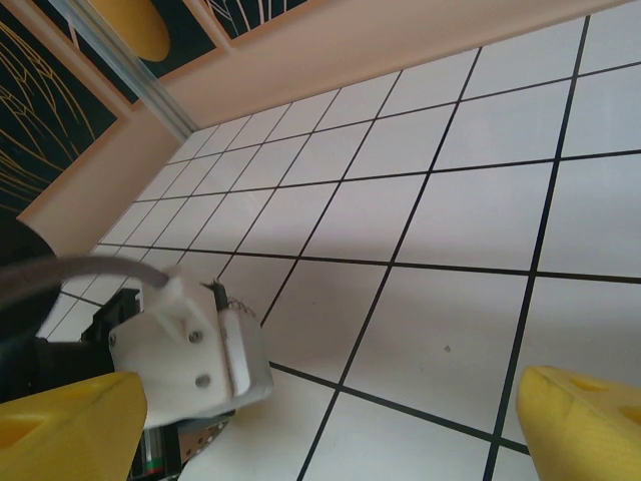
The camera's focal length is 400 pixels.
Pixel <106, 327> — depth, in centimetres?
21.8 centimetres

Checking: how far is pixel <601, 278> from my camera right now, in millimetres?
216 millimetres

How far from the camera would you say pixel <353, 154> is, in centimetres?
43.6 centimetres

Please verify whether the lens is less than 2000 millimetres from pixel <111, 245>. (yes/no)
Yes

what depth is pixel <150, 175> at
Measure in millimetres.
846 millimetres

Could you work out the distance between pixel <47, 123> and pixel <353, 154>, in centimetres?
60.8 centimetres

